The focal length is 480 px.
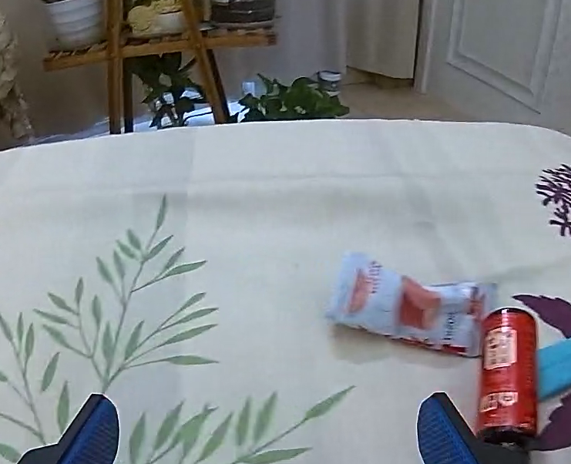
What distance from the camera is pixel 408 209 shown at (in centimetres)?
25.9

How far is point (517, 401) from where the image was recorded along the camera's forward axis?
0.140m

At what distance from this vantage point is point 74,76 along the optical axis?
137.2 centimetres

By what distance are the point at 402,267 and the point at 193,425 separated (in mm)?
123

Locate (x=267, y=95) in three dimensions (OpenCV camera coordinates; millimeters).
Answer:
(-50, -384, 1295)

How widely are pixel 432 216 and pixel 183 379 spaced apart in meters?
0.159

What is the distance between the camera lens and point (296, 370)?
0.177 metres

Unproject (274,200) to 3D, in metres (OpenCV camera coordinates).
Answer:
(-0.006, -0.017, 0.266)

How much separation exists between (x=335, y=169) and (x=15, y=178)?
0.724ft

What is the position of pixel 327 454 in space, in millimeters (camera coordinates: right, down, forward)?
(15, 75, 149)

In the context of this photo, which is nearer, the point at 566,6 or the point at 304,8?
the point at 566,6

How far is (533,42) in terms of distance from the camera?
1428 millimetres

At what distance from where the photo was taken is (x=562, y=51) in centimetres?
132.7

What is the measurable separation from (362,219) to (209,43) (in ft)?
3.145

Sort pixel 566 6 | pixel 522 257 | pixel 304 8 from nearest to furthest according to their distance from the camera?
pixel 522 257, pixel 566 6, pixel 304 8

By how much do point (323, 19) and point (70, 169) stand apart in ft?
5.804

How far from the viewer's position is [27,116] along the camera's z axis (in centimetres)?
99.1

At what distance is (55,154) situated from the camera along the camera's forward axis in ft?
1.054

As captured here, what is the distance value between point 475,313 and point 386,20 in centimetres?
196.4

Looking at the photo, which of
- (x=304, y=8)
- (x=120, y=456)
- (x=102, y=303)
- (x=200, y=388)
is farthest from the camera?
(x=304, y=8)

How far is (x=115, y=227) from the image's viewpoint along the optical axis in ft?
0.818

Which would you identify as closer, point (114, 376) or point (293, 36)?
point (114, 376)
